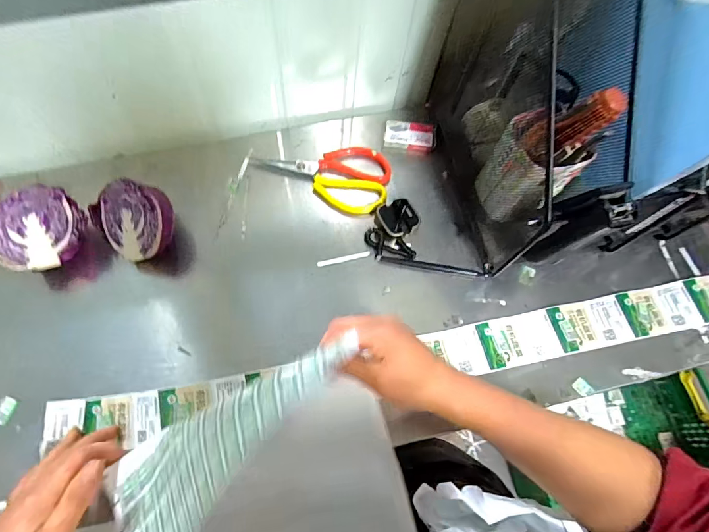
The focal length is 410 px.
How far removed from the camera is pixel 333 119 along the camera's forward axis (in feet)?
1.980

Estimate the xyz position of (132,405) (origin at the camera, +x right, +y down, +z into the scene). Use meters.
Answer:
(-0.242, 0.152, 0.433)

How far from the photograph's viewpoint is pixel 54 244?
1.479ft

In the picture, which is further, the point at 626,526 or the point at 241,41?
the point at 241,41

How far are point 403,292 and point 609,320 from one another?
0.813ft

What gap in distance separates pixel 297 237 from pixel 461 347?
24.2 cm

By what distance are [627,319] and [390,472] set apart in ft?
1.109

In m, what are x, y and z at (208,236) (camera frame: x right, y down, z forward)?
(-0.189, -0.039, 0.516)

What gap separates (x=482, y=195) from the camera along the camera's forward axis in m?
0.496

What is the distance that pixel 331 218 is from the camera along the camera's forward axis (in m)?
0.533

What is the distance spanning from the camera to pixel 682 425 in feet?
4.550

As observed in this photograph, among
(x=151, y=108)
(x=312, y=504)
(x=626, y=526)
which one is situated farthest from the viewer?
(x=151, y=108)

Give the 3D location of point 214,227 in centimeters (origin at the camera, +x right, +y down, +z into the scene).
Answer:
(-18.2, -5.0, 51.9)

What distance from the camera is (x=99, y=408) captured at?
0.437 m

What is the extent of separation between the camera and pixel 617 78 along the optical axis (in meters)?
0.371

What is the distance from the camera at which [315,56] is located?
50.2 cm

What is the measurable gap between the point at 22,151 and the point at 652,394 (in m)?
1.827

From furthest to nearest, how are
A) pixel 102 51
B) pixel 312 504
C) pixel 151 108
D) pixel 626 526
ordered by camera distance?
pixel 151 108, pixel 102 51, pixel 312 504, pixel 626 526

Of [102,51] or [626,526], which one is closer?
[626,526]

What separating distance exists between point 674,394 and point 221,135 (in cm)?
160.0

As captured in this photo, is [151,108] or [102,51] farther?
[151,108]

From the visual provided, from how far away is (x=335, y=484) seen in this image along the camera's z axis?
0.392 metres

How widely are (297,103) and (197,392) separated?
0.395 meters
